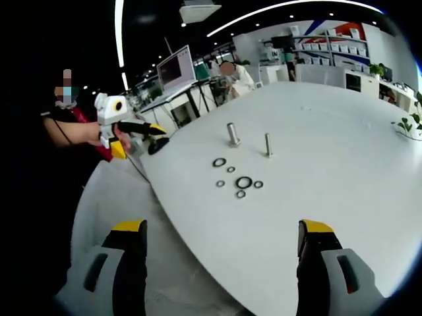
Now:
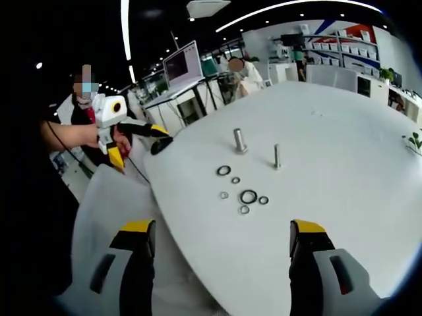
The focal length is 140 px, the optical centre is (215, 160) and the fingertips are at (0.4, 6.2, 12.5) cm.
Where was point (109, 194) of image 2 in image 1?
[110, 189]
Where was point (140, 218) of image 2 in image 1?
[137, 214]
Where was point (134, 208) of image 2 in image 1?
[134, 202]
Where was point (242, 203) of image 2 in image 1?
[238, 188]
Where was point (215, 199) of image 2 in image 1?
[212, 187]
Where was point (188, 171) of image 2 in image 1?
[185, 166]
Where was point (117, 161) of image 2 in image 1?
[119, 154]
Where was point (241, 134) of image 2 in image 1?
[234, 128]
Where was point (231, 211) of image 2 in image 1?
[227, 196]
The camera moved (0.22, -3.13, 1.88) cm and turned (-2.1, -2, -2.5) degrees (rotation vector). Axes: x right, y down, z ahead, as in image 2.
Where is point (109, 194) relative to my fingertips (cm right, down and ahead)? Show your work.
In image 1: (110, 189)
Lens distortion: too large to triangulate
Depth ≈ 24.0 cm
Right of the camera ≈ -23.7 cm
Down from the camera ≈ 7.5 cm
From the fingertips = (right, down, depth) - fingertips = (-23.7, 7.5, 24.0) - (0.4, 6.2, 12.5) = (-24.1, 1.3, 11.5) cm
Between the fingers? no
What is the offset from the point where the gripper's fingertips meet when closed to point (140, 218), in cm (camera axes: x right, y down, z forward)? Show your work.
In image 1: (137, 214)
Lens distortion: too large to triangulate
Depth ≈ 26.5 cm
Right of the camera ≈ -17.2 cm
Down from the camera ≈ 13.0 cm
From the fingertips = (right, down, depth) - fingertips = (-17.2, 13.0, 26.5) - (0.4, 6.2, 12.5) = (-17.6, 6.8, 14.0) cm
Between the fingers? no
